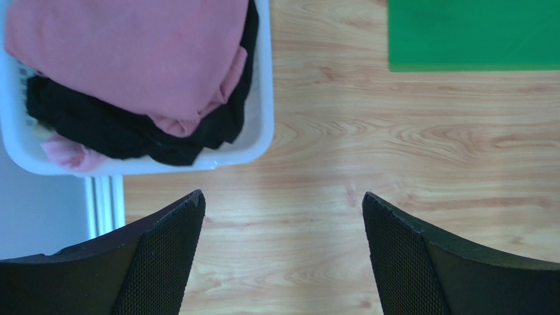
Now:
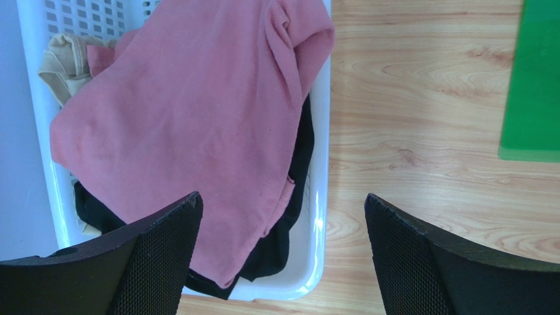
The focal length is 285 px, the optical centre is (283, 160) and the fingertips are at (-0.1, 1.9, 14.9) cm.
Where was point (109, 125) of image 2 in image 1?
[74, 11]
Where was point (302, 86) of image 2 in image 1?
out of view
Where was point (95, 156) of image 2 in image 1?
[57, 39]
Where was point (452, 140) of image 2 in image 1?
[357, 59]
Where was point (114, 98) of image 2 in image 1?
out of view
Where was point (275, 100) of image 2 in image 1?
out of view
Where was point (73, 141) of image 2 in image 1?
[32, 25]
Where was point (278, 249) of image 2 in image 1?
[236, 115]
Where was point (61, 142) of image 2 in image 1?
[17, 26]
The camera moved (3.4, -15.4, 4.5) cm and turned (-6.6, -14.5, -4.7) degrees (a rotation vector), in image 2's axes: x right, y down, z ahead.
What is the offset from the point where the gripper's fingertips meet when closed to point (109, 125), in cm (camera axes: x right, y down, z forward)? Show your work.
Match in image 1: (74, 11)
Lens distortion: small
Without the rotation = (74, 11) rotated by (6.6, 14.5, 4.7) degrees = (172, -23)
Parallax in y = -23 - 125 = -148 px
Pixels from centre = -23 - 160 = -183 px
Depth = (focal length × move down - pixels from centre × move ahead) / parallax = (285 × (-15.4) - (-183) × 4.5) / (-148) = (-4389 - (-823.5)) / (-148) = -3565.5 / (-148) = 24.1 cm
Right of the camera ≈ -14.9 cm
Down from the camera ≈ -3.0 cm
From the fingertips = (right, down, depth) - fingertips = (-14.9, -3.0, 24.1) - (-0.1, 1.9, 14.9) = (-14.8, -4.9, 9.2) cm
Between the fingers? no
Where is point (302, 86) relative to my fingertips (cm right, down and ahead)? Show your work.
Match in image 1: out of view, so can't triangulate
Depth ≈ 19.9 cm
Right of the camera = (x - centre x) × depth / focal length = (302 - 283) × 19.9 / 285 = 1.3 cm
Down from the camera = (y - centre y) × depth / focal length = (86 - 160) × 19.9 / 285 = -5.2 cm
From the fingertips = (right, down, depth) - fingertips = (1.3, -5.2, 19.9) - (-0.1, 1.9, 14.9) = (1.4, -7.1, 5.0) cm
Between the fingers? no
